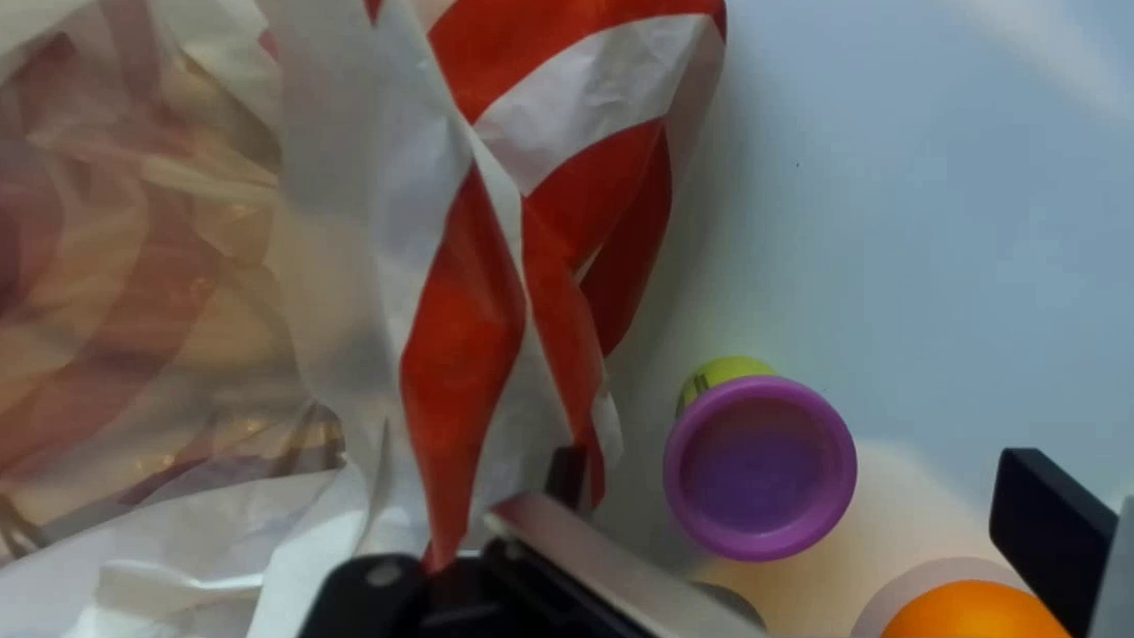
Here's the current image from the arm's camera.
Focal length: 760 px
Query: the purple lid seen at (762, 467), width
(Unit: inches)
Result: 2 inches
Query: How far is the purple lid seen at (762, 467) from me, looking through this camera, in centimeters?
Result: 19 centimeters
